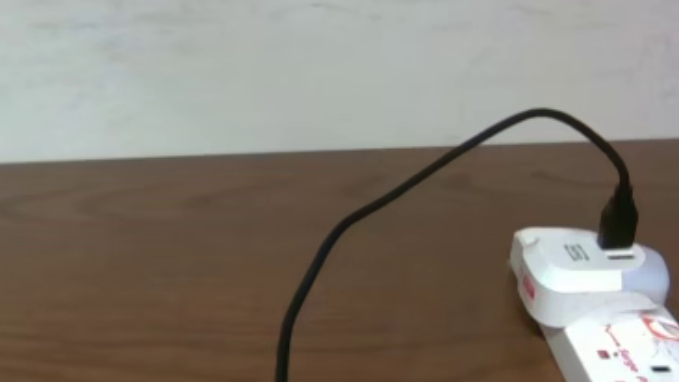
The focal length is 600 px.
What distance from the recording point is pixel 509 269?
0.42 m

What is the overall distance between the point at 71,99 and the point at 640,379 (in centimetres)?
54.5

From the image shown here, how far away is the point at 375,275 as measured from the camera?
42.0 centimetres

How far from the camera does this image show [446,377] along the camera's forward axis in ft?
1.09

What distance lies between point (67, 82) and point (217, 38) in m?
0.16

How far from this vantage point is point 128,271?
0.43m

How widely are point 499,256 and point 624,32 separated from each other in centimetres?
27.9

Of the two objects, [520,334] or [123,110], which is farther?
[123,110]

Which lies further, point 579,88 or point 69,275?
point 579,88

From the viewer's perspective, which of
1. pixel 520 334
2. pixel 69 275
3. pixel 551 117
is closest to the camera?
pixel 520 334

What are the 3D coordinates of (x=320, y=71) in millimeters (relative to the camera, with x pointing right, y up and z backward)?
(-21, 114, -597)

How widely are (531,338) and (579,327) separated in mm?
32

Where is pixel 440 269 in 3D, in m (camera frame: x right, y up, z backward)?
(0.068, -0.055, -0.425)

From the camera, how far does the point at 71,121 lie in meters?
0.61

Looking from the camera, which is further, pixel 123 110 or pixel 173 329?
pixel 123 110

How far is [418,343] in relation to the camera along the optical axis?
0.36m

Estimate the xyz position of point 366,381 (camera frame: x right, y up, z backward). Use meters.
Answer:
(0.014, -0.105, -0.330)

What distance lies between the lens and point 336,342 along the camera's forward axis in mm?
359

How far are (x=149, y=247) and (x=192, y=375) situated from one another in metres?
0.16

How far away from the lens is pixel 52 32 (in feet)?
1.86

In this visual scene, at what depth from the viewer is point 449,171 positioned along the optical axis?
561mm

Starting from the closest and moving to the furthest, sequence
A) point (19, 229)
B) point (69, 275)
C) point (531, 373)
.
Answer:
point (531, 373)
point (69, 275)
point (19, 229)

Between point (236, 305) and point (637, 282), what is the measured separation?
0.23 meters
